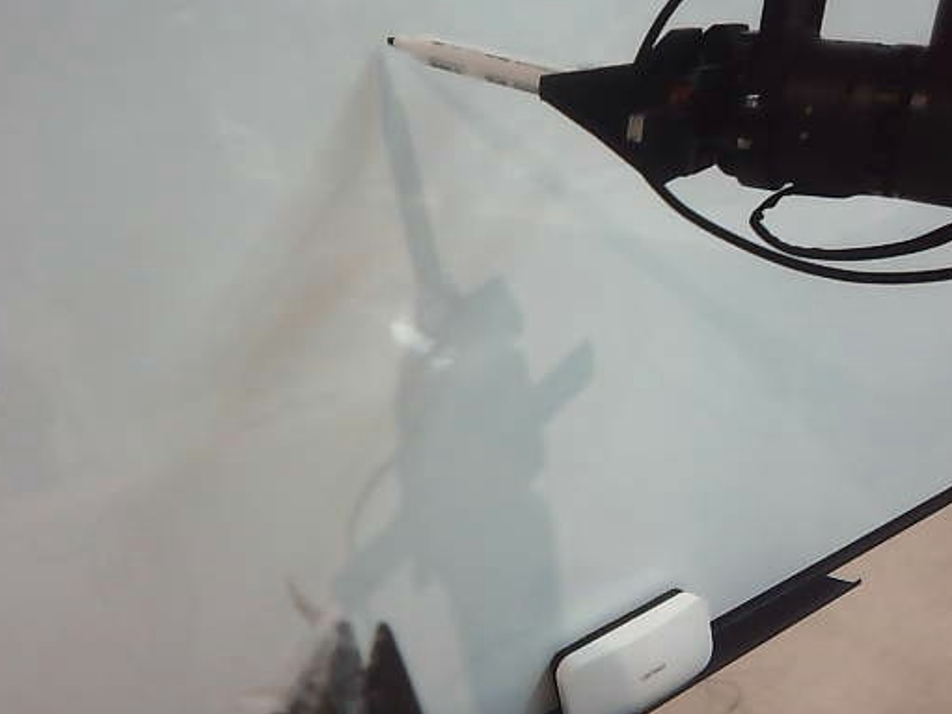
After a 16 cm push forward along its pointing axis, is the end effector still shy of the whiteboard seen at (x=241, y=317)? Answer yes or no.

yes

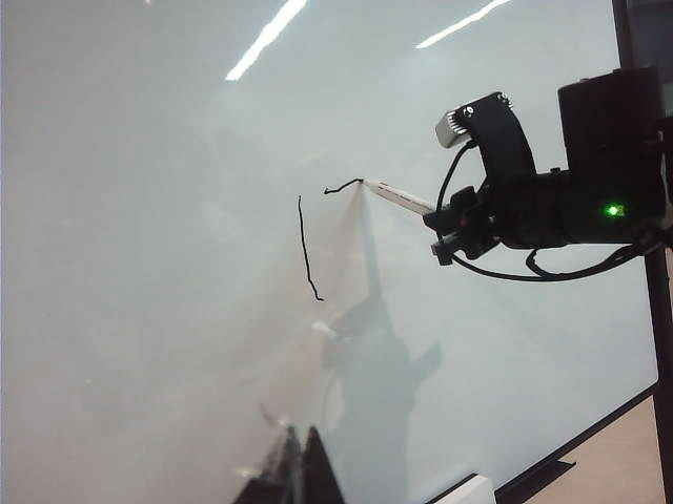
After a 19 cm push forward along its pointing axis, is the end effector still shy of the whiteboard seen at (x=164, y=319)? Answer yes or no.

yes

